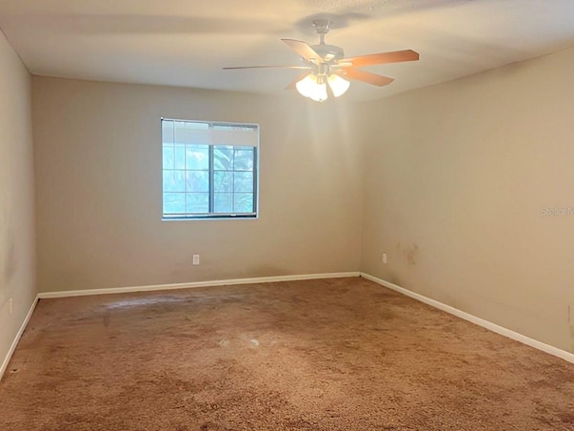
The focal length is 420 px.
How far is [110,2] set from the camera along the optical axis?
232cm

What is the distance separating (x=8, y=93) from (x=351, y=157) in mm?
3729

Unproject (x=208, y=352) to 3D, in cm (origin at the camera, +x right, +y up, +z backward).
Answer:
(-57, -100, -307)

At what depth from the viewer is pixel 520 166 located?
3393mm

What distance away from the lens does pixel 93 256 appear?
448 centimetres

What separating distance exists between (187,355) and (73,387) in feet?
2.47

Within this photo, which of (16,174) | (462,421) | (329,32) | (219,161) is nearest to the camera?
(462,421)

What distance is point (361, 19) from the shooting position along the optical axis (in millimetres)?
2520

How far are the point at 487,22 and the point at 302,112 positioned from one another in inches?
110

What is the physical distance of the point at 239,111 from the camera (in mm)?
4865

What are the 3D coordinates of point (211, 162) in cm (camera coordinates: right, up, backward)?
(-89, 62, -490)

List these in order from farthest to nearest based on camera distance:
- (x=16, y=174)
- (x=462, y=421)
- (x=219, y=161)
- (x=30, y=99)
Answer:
(x=219, y=161) → (x=30, y=99) → (x=16, y=174) → (x=462, y=421)

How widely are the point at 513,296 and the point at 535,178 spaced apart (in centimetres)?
97

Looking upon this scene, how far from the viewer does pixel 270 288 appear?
4871 mm

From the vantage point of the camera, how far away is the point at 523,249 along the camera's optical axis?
339cm

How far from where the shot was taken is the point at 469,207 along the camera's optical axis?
388cm

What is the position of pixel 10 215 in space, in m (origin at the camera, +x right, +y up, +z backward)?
(-2.04, 0.00, -3.06)

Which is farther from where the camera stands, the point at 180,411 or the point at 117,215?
the point at 117,215

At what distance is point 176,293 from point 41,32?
9.10ft

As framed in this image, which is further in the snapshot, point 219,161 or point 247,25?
point 219,161

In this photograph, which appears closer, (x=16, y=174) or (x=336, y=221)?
(x=16, y=174)

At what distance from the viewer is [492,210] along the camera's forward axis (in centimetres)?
365

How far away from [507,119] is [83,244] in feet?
14.0
